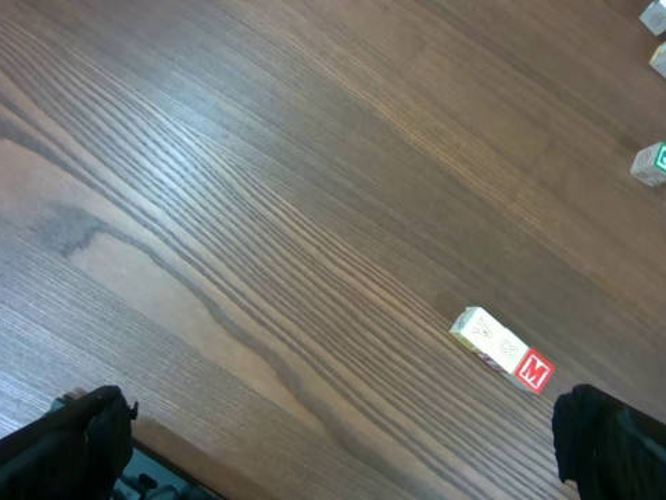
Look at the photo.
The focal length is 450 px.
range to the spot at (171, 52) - 413 millimeters
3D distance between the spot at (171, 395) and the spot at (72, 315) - 102 millimeters
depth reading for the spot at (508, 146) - 452 millimeters
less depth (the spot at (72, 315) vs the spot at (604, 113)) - the spot at (72, 315)
